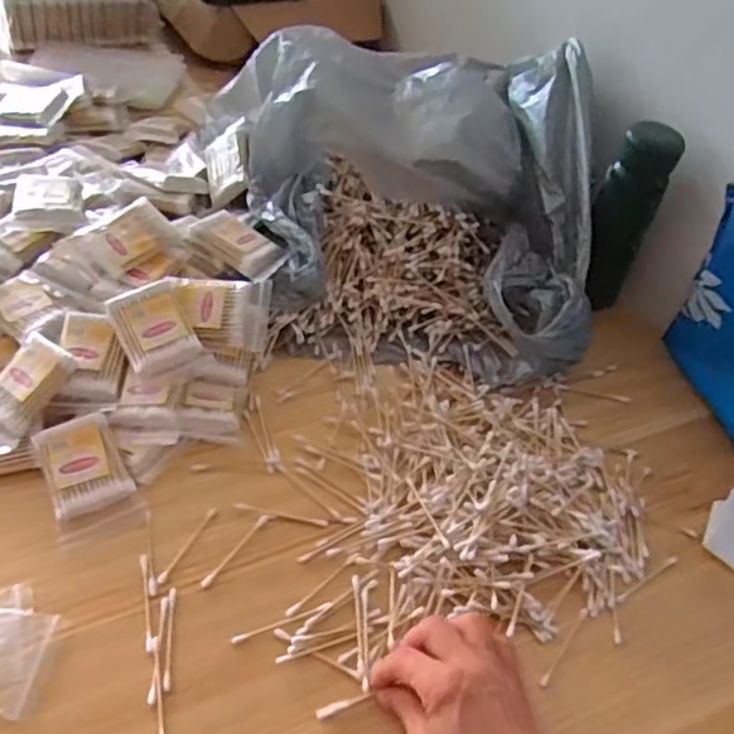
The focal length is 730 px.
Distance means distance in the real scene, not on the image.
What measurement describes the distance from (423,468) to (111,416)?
0.245 metres

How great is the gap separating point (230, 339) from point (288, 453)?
0.343 feet

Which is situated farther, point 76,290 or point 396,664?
point 76,290

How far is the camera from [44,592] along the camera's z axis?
488mm

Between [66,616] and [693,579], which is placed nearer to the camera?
[66,616]

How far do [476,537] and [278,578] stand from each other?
0.144m

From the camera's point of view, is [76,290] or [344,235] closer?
[76,290]

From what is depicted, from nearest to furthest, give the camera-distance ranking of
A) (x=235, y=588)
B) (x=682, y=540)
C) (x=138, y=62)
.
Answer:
(x=235, y=588), (x=682, y=540), (x=138, y=62)

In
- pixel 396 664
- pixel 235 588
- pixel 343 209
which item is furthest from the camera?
pixel 343 209

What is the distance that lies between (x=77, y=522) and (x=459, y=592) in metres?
0.275

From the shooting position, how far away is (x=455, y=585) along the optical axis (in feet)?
1.702

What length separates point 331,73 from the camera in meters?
0.659

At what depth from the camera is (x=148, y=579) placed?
1.643 ft

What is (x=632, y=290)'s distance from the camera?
0.742m

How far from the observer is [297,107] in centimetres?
65.0

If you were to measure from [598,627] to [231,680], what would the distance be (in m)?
0.253

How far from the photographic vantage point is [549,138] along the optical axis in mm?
710

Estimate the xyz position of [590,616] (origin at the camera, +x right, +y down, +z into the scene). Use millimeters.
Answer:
(158, 176, 517)

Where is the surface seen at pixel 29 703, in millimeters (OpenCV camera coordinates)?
(-204, 203, 443)

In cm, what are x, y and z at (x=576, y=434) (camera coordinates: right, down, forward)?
(17.9, 5.7, 62.4)

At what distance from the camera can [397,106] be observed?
0.732 metres

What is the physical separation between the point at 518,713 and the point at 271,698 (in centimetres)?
15.3

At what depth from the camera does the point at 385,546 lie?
21.02 inches
